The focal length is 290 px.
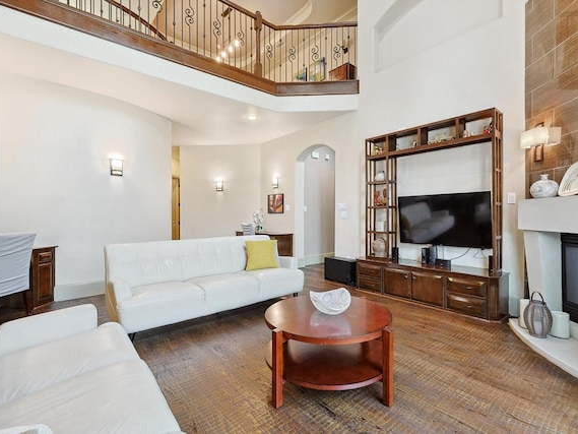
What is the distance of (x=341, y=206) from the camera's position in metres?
5.23

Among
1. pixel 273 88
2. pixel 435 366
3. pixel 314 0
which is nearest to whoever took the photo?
pixel 435 366

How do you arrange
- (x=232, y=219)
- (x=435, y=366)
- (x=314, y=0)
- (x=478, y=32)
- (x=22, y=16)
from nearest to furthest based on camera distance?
(x=435, y=366) < (x=22, y=16) < (x=478, y=32) < (x=314, y=0) < (x=232, y=219)

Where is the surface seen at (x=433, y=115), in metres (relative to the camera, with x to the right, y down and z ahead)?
(2.01, -1.41, 3.93)

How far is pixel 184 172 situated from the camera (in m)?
7.53

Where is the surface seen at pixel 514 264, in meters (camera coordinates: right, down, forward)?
(2.62, 0.55, 3.24)

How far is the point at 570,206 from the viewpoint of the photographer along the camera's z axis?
2.26m

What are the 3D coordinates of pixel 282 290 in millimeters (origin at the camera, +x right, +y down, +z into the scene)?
(-69, 898, 3566)

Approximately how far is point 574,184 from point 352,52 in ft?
16.2

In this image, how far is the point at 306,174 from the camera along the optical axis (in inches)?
259

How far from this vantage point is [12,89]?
12.7 feet

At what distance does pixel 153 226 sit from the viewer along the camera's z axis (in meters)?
5.15

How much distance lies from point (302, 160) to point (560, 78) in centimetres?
435

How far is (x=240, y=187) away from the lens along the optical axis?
7353 mm

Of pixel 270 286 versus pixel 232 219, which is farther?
pixel 232 219

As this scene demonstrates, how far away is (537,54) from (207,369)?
4.41 m

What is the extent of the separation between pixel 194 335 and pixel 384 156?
342 centimetres

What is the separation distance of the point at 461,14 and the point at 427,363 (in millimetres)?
4328

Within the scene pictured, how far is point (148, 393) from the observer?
48.3 inches

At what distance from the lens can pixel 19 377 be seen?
1388mm

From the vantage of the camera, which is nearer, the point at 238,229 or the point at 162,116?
the point at 162,116

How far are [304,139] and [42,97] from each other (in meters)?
4.13

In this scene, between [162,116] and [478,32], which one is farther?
[162,116]
